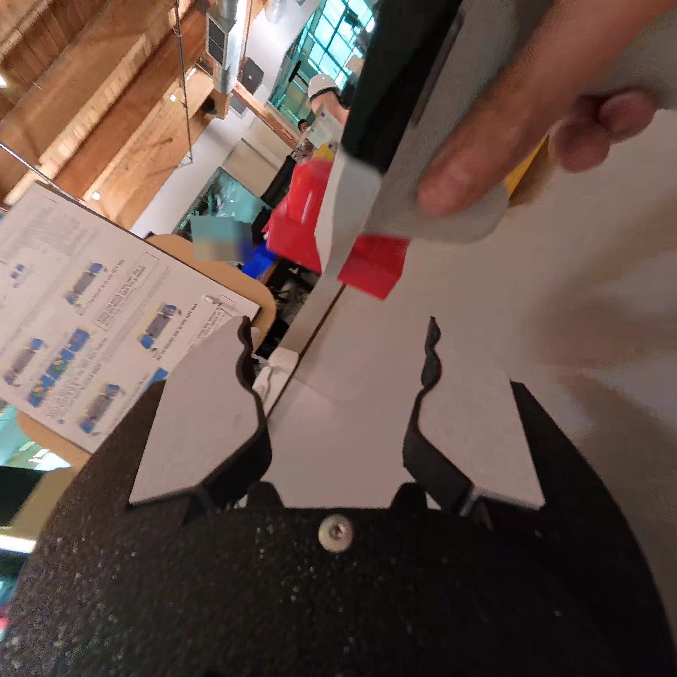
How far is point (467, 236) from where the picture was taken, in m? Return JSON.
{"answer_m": 0.099}
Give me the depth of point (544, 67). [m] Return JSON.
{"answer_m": 0.064}
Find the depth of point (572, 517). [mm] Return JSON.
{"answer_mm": 55}
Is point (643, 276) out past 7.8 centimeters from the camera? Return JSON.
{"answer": true}
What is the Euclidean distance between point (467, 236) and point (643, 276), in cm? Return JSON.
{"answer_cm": 12.7}
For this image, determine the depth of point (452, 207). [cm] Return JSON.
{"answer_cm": 8.7}
